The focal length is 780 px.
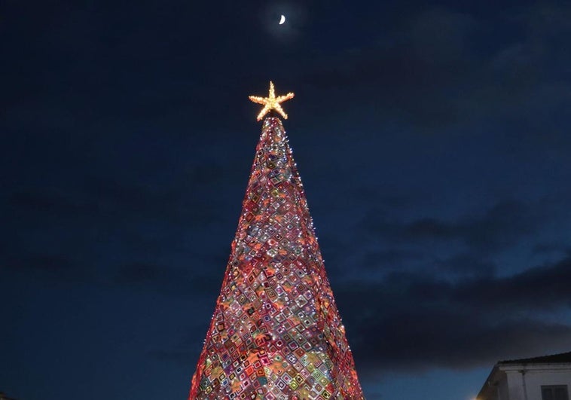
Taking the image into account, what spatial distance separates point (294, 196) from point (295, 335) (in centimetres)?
455

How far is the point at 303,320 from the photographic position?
21594 millimetres

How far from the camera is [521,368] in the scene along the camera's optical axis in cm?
3247

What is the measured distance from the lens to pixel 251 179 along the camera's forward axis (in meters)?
24.3

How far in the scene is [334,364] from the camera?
21.4 metres

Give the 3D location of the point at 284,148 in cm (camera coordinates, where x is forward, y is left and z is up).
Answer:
(2453, 4, 162)

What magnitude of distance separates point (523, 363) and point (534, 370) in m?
0.54

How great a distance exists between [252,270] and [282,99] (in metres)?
6.47

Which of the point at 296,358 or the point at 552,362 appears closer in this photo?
the point at 296,358

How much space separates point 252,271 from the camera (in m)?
22.5

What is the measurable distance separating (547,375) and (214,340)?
668 inches

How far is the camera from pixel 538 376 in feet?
106

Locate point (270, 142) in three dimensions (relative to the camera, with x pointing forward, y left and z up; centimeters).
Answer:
(2464, 49, 182)

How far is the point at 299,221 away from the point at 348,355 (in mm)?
4168

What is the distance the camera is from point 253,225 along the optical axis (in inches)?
920

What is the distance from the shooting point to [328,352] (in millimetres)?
21328

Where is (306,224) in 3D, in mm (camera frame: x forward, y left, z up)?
(23719, -656, -736)

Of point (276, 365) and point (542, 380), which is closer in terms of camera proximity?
point (276, 365)

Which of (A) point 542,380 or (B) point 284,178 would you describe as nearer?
(B) point 284,178

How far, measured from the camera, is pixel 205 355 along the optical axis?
21.8 m

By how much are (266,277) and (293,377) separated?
3016 mm
